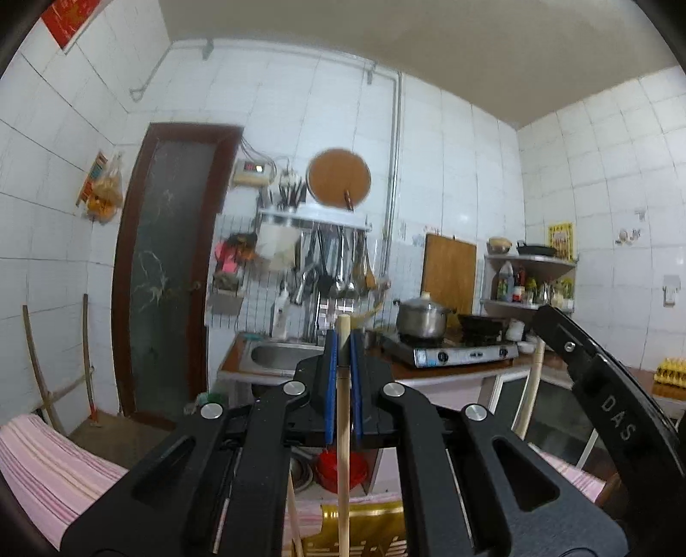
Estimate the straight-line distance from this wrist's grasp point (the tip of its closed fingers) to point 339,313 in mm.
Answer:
1272

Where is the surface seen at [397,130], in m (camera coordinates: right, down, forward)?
(0.361, -0.943, 1.543)

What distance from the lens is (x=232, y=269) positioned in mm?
1257

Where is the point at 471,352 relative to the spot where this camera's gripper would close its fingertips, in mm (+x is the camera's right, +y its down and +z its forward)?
(598, 333, 958)

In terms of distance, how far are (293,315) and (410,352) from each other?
629 mm

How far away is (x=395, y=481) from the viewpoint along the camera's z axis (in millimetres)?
916

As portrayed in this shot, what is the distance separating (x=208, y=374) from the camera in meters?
1.252

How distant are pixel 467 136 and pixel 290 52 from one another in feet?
4.865

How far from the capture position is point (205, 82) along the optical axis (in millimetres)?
1209

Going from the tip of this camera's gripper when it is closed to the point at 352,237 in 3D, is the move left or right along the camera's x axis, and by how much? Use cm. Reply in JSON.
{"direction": "right", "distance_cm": 5.2}

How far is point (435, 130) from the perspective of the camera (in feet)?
5.418

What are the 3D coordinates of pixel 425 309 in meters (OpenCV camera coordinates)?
(0.365, 0.161, 1.132)

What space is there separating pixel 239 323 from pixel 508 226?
6.767 feet

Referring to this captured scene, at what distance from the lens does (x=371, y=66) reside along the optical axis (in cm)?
148.8

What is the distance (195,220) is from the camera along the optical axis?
4.098 ft

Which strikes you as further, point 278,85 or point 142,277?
point 278,85

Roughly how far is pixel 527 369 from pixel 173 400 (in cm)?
202.9

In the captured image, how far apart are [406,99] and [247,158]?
1.211 m

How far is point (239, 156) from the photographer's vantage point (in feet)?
4.238

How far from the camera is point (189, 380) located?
1.230 meters

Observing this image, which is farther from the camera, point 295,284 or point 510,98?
point 510,98

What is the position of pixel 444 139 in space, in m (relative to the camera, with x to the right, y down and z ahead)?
(0.750, -0.987, 1.672)

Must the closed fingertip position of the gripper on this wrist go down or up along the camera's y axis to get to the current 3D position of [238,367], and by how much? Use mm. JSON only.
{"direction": "down", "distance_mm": 280}

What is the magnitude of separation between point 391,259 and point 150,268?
1385 millimetres

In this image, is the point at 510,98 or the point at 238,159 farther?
the point at 510,98
